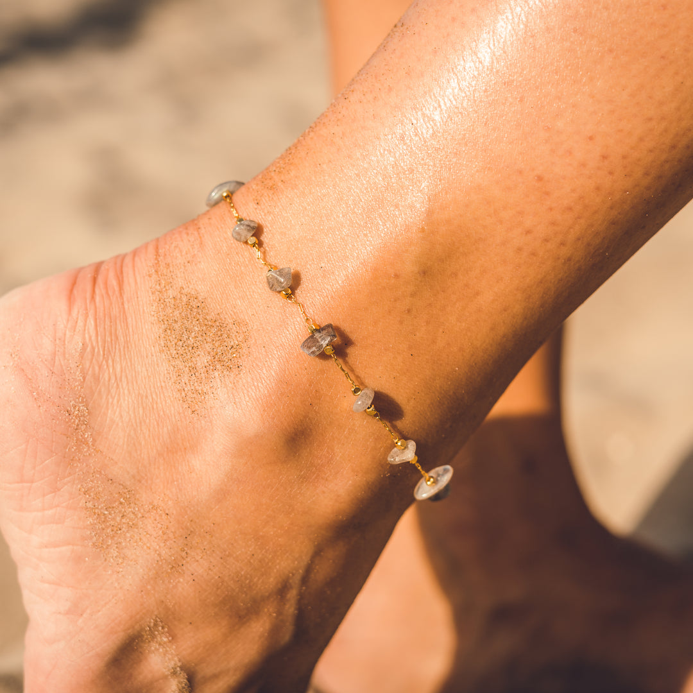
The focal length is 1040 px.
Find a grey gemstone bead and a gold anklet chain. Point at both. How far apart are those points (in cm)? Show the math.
Grey gemstone bead: at (436, 484), depth ≈ 22.9 cm
Gold anklet chain: at (323, 344), depth ≈ 21.3 cm
Offset in the image plane ≈ 3.9 cm
Depth offset = 22.9 - 21.3 = 1.6 cm
Total distance = √(offset in the image plane² + depth offset²) = √(3.9² + 1.6²) = 4.2 cm
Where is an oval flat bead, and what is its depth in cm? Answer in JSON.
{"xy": [221, 190], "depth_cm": 23.0}
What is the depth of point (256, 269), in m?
0.219
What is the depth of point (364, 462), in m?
0.224
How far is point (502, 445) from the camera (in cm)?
28.8
